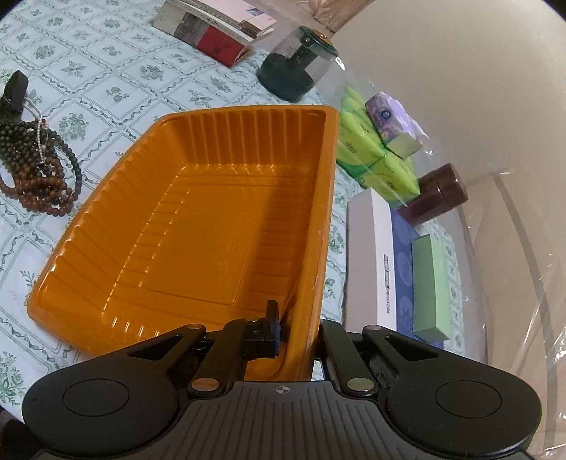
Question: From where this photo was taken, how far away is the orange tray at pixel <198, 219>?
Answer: Around 21cm.

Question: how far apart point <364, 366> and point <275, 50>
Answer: Around 58cm.

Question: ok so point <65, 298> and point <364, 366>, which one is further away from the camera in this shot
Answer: Point <65, 298>.

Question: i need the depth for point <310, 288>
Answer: Around 11cm.

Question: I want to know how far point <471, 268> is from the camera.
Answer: Around 102cm.

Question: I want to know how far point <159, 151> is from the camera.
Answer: Around 23cm.

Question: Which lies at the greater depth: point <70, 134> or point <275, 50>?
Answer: Point <275, 50>.

